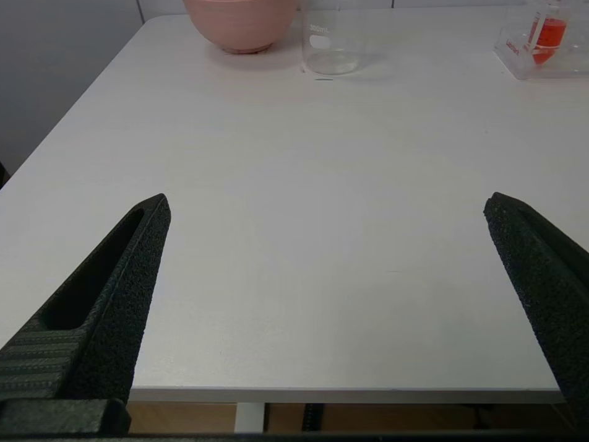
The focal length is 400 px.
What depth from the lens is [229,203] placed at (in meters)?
0.309

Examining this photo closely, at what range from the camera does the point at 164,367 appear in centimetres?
22.0

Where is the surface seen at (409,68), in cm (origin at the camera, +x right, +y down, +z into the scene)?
(13.0, -17.3, 44.9)

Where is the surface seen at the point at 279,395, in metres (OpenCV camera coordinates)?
(-0.008, 0.090, 0.207)

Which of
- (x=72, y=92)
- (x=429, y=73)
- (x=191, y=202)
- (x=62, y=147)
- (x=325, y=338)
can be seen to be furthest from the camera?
(x=72, y=92)

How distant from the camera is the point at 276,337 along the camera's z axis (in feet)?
0.755

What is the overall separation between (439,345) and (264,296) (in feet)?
0.347

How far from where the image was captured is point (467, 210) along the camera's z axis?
0.956 ft

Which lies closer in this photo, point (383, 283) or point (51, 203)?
point (383, 283)

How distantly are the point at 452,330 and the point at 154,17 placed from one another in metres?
0.652

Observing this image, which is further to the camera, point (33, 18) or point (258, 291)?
point (33, 18)

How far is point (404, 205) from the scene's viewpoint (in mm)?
298

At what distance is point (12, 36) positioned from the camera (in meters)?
0.682

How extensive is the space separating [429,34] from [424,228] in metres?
0.340

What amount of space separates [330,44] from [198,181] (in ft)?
0.842

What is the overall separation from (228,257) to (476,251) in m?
0.166

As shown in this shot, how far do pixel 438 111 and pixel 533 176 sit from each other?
11.3cm

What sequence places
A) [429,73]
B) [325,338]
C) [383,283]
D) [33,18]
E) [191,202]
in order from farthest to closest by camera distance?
1. [33,18]
2. [429,73]
3. [191,202]
4. [383,283]
5. [325,338]

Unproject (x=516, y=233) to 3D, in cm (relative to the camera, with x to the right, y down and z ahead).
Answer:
(5.9, 0.3, 10.5)

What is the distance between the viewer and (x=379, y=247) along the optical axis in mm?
272

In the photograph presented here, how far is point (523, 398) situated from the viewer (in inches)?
7.78

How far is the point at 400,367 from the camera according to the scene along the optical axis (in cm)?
21.3

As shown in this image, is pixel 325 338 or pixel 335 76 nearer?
pixel 325 338
